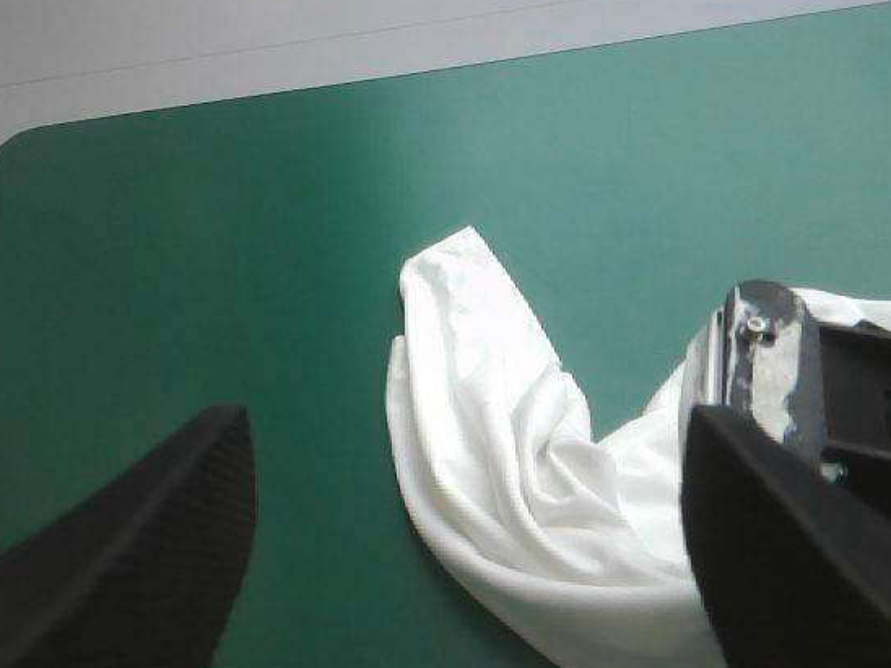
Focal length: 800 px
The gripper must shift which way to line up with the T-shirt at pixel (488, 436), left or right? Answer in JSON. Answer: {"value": "right"}
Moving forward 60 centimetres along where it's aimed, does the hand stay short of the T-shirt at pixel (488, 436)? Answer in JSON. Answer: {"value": false}
